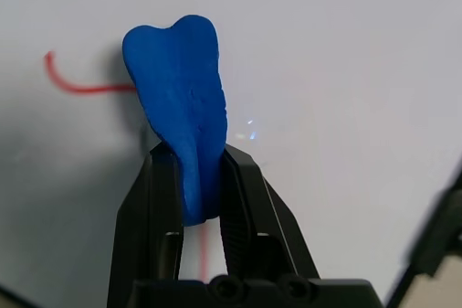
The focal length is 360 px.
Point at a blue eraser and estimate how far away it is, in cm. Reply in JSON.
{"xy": [179, 100], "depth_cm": 11.6}
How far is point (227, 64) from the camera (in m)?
0.149
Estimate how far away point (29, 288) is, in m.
0.179
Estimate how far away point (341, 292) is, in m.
0.064
